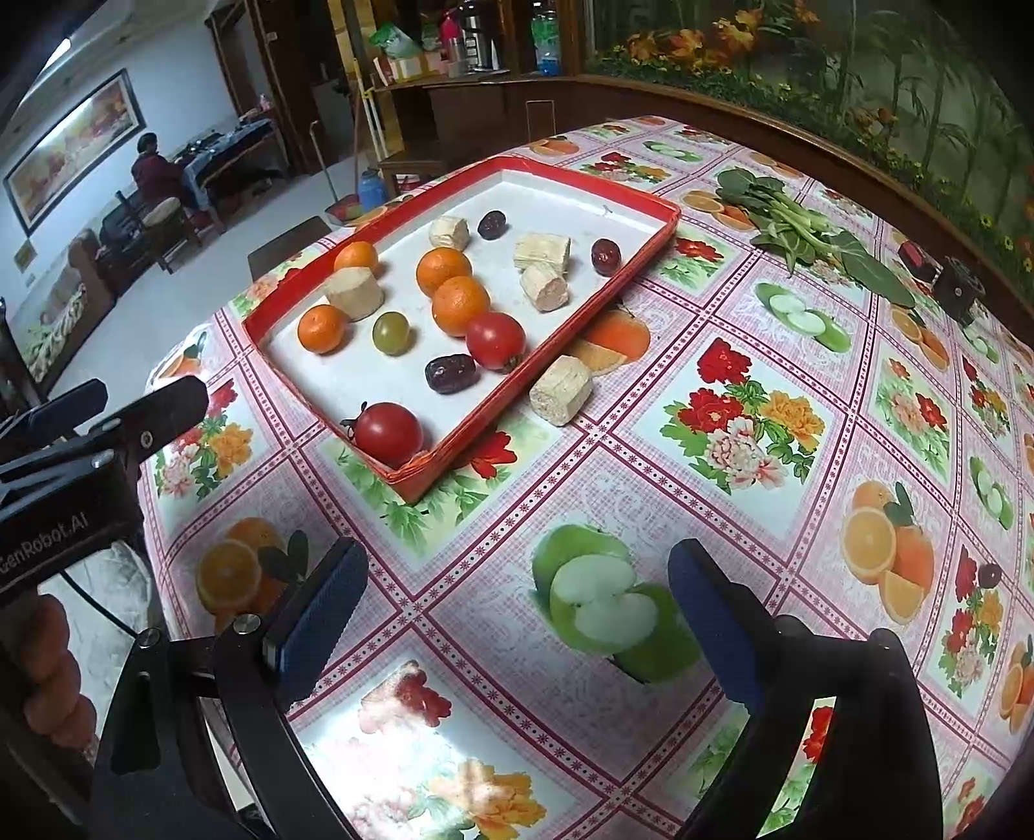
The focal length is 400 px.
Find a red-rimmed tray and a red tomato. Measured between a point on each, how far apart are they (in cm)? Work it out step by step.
Red-rimmed tray: at (540, 199), depth ≈ 33.0 cm
Red tomato: at (493, 336), depth ≈ 20.3 cm
Gap across the image ≈ 17.3 cm
Depth gap = 33.0 − 20.3 = 12.7 cm
Straight-line distance = √(gap across the image² + depth gap²) = √(17.3² + 12.7²) = 21.5 cm
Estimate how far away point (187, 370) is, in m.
0.257
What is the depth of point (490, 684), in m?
0.138
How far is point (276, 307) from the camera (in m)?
0.256
